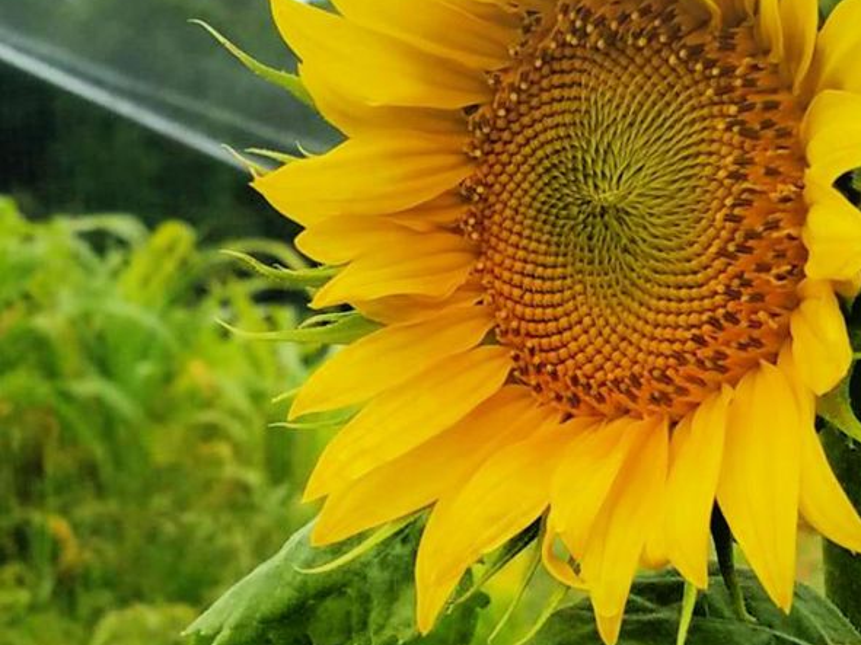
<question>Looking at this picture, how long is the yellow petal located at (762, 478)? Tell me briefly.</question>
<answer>At its longest, the yellow petal located at (762, 478) measures roughly 66 millimetres.</answer>
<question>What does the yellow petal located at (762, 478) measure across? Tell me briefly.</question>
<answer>The yellow petal located at (762, 478) has a width of 21 millimetres.</answer>
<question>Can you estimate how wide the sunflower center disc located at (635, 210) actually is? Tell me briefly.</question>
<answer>Width-wise, the sunflower center disc located at (635, 210) comes in at 122 millimetres.</answer>
